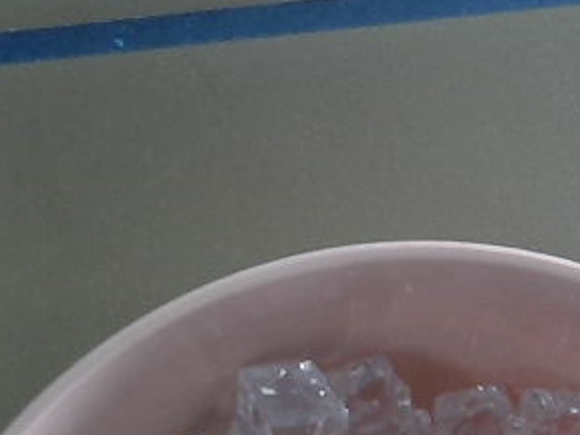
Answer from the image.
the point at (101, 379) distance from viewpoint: 18 centimeters
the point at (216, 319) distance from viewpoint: 18 centimeters
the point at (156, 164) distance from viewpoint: 28 centimeters
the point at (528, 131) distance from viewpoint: 28 centimeters
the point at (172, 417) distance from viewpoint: 21 centimeters
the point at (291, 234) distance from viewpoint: 28 centimeters
